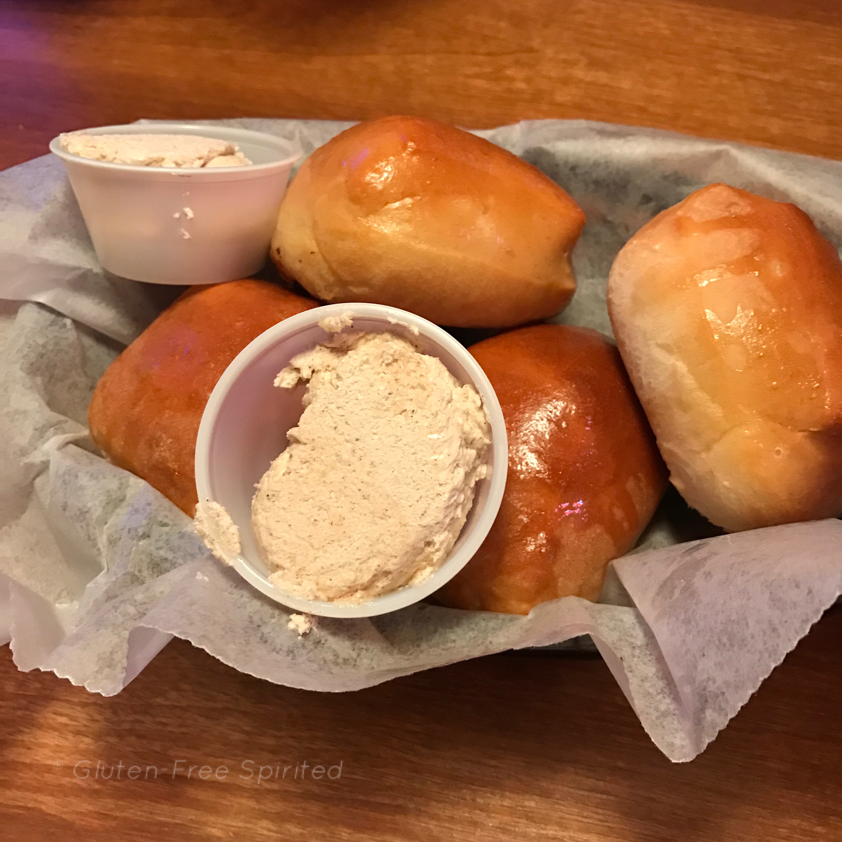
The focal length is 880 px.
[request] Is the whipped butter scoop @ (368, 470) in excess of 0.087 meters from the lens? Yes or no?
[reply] Yes
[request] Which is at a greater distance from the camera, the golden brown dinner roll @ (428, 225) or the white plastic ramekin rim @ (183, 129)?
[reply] The white plastic ramekin rim
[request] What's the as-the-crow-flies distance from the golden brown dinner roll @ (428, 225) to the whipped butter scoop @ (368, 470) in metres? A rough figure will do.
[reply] 0.06 meters
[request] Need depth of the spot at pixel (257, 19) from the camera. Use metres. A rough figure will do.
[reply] 0.25 meters
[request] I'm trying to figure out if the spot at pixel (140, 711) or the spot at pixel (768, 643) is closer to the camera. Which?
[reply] The spot at pixel (768, 643)
